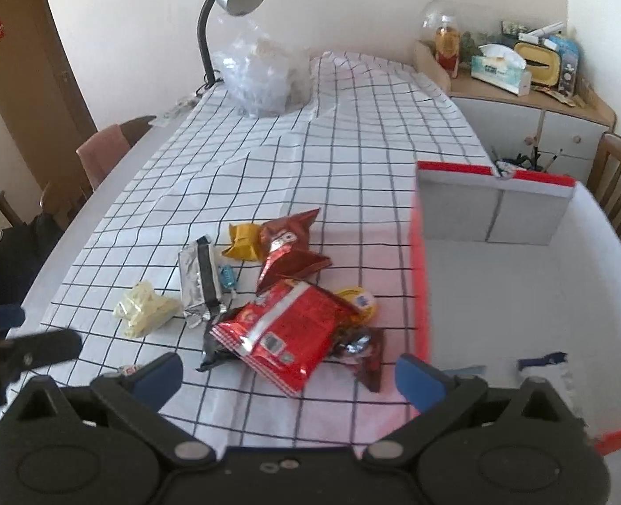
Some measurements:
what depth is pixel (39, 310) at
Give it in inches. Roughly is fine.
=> About 15 inches.
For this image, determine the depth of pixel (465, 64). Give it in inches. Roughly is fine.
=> About 30 inches.
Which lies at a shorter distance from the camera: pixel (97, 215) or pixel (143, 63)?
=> Pixel (97, 215).
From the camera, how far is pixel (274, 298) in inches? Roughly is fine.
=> About 12 inches.
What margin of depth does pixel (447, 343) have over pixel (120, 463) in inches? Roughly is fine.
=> About 10 inches.
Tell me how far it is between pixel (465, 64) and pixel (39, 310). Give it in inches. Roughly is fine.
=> About 46 inches.
